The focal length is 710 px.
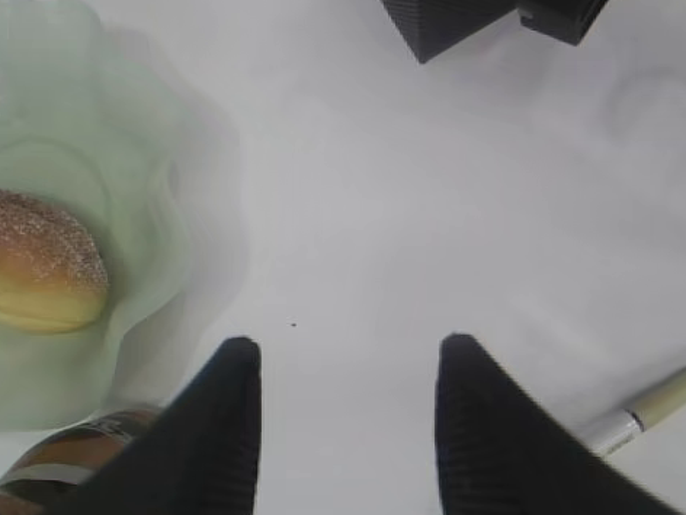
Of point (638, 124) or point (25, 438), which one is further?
point (25, 438)

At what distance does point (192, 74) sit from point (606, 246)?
0.760 ft

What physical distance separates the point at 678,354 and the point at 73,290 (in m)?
0.28

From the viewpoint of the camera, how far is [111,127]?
0.37 meters

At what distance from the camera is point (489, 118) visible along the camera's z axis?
360 millimetres

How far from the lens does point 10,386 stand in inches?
13.89

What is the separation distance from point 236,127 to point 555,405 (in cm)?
21.1

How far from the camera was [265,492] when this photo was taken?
0.36 meters

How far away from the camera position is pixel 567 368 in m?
0.35

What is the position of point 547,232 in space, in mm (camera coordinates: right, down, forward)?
(100, -13, 352)

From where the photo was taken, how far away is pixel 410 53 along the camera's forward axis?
36.8 cm

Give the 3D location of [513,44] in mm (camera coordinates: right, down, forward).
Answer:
(88, -109, 362)

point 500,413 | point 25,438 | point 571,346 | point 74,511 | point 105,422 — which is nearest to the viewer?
point 74,511

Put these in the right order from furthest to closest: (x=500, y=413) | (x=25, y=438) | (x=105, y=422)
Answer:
1. (x=25, y=438)
2. (x=105, y=422)
3. (x=500, y=413)

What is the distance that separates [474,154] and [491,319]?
8.2 centimetres

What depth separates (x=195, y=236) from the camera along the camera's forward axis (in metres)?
0.38

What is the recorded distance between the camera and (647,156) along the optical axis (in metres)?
0.35

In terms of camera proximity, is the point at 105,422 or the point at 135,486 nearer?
the point at 135,486

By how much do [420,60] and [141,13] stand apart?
6.23 inches

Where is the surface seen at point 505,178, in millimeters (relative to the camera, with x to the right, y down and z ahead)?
(81, -40, 357)

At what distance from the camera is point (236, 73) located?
0.38 metres

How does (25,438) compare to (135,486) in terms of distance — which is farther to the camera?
(25,438)

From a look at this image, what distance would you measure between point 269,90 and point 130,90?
7.2 centimetres
